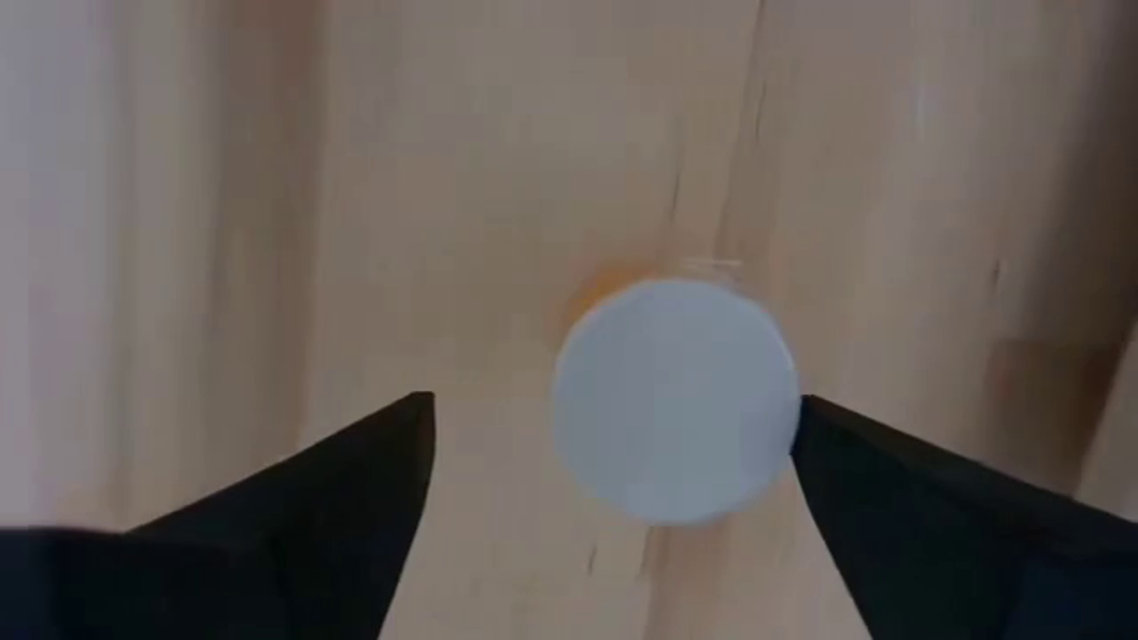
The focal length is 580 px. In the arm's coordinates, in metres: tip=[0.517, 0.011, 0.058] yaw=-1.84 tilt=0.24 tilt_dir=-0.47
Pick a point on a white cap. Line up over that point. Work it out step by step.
White cap: pixel (674, 395)
Spot straight below the gripper: (626, 425)
Gap right in the picture ≈ 0.008 m
Gap up in the picture ≈ 0.007 m
Picture right, in the arm's axes = (cos(yaw), sin(yaw)) = (cos(-1.84), sin(-1.84)) = (-0.266, -0.964)
Picture up, in the arm's axes = (-sin(yaw), cos(yaw)) = (0.964, -0.266)
Move = gap right × picture right + gap up × picture up = 0.008 × (-0.266, -0.964) + 0.007 × (0.964, -0.266) = (0.005, -0.010) m
Goal = tip + move = (0.517, 0.011) + (0.005, -0.010) = (0.522, 0.001) m
Distance to move = √(0.005² + (-0.010)²) = 0.011 m
Already lined up (within 0.02 m)? 0.011 < 0.02, so yes
